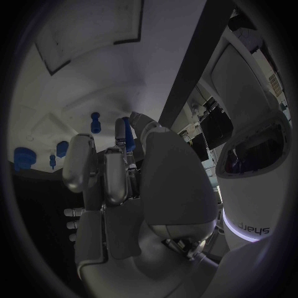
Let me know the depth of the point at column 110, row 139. It's about 7.0 in away.
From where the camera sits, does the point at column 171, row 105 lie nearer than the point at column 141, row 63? No.
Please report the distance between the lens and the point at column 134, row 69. The depth is 2.9 in.
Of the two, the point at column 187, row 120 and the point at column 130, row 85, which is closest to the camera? The point at column 130, row 85 sits closer.
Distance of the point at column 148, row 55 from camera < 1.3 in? No.
